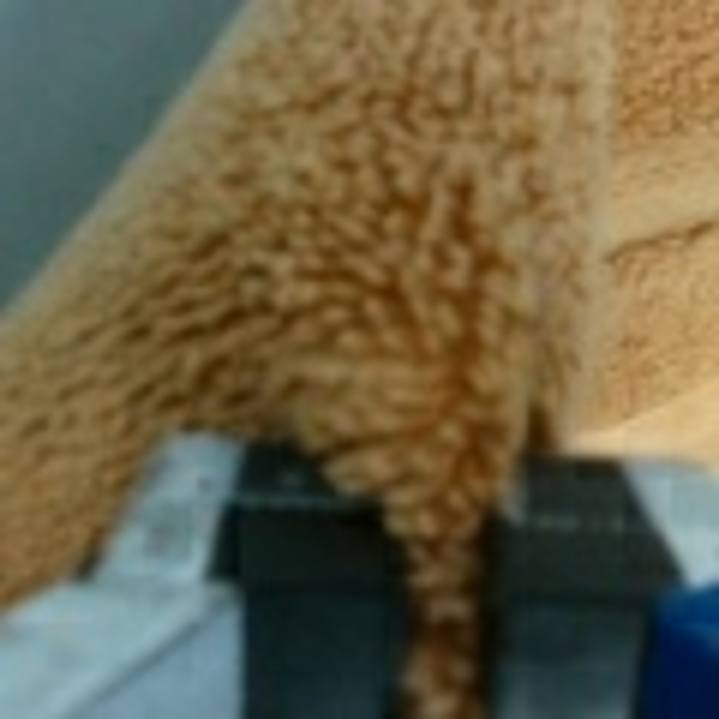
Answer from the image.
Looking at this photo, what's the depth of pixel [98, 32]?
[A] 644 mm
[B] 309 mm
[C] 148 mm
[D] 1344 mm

C

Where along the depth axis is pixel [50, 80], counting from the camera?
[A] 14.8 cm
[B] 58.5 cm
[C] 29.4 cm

A

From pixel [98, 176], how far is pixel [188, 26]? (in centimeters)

2.9 cm

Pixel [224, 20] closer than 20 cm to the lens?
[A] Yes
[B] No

A

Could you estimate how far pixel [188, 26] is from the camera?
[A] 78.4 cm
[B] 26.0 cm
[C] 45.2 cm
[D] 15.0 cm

D

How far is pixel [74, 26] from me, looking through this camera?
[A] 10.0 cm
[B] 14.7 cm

B

